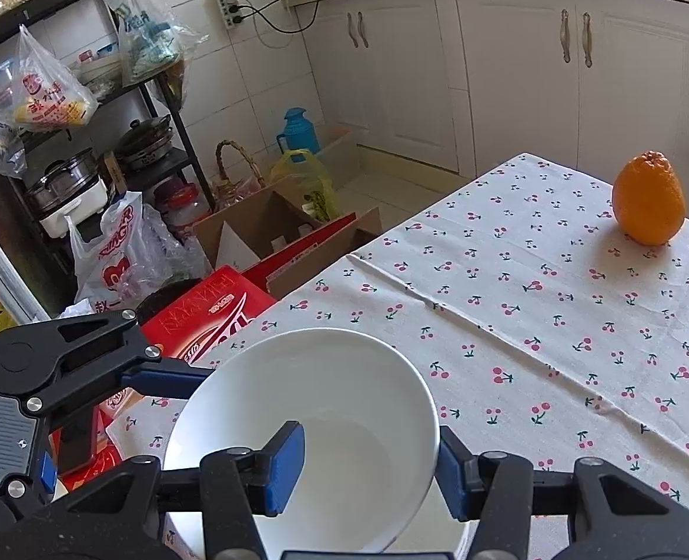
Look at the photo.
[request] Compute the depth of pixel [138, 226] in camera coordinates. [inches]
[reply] 44.0 inches
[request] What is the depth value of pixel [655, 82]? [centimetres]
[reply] 74.7 centimetres
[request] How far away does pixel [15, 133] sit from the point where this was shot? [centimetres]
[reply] 96.9 centimetres
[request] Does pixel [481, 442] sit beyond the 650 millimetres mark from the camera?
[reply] no
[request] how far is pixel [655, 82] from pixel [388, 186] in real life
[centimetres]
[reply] 114.2 centimetres
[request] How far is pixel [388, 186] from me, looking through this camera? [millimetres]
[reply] 1758 millimetres
